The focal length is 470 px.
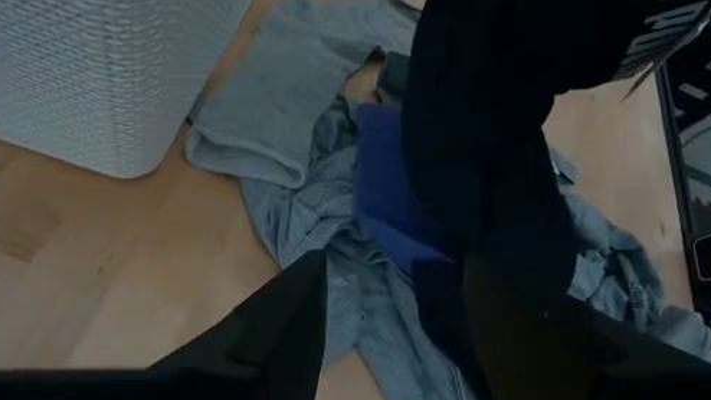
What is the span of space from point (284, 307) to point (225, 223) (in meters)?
0.228

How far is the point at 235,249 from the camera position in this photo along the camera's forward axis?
287mm

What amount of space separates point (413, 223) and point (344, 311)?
6.7 cm

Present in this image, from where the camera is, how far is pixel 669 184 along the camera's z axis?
18.52 inches

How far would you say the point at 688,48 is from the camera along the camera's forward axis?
2.218 ft

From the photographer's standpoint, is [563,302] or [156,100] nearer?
[563,302]

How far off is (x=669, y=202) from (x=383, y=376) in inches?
14.13

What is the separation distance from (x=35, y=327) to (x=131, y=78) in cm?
13.7

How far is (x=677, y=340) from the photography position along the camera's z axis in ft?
0.980

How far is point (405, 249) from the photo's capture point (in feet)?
0.923

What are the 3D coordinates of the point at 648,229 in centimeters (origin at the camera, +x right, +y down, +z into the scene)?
(27.0, 2.7, 42.6)

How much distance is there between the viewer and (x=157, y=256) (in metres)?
0.269

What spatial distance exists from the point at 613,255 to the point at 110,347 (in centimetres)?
35.0

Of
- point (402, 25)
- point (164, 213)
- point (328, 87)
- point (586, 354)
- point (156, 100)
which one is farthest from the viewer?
point (402, 25)

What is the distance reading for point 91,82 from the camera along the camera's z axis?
200mm

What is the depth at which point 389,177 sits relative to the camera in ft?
1.001

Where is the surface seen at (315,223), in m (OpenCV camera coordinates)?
(-0.024, 0.014, 0.283)

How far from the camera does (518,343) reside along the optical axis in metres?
0.079

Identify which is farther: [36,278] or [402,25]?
[402,25]

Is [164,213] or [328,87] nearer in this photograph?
[164,213]

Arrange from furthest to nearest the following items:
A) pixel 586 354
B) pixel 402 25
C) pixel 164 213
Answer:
pixel 402 25 > pixel 164 213 > pixel 586 354

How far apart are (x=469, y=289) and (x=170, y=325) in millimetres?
204

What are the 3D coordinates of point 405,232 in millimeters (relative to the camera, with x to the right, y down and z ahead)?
(30, 19, 282)
